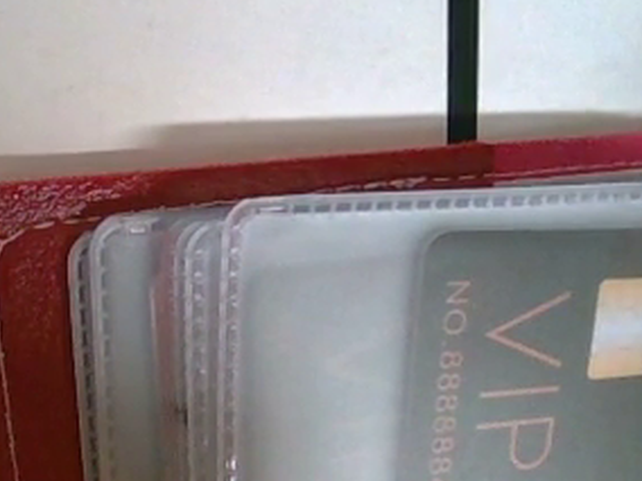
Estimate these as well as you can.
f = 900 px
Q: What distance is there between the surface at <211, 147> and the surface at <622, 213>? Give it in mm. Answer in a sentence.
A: The distance separating the surface at <211, 147> and the surface at <622, 213> is roughly 44 mm.
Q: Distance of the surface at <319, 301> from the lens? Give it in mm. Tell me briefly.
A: The depth at the surface at <319, 301> is 85 mm.
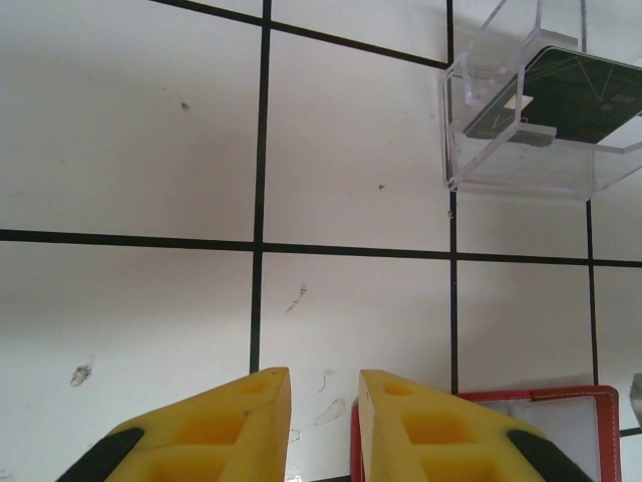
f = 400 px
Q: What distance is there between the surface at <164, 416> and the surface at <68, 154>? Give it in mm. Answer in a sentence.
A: The distance separating the surface at <164, 416> and the surface at <68, 154> is roughly 119 mm.
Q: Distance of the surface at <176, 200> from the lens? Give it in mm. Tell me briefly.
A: The depth at the surface at <176, 200> is 157 mm.
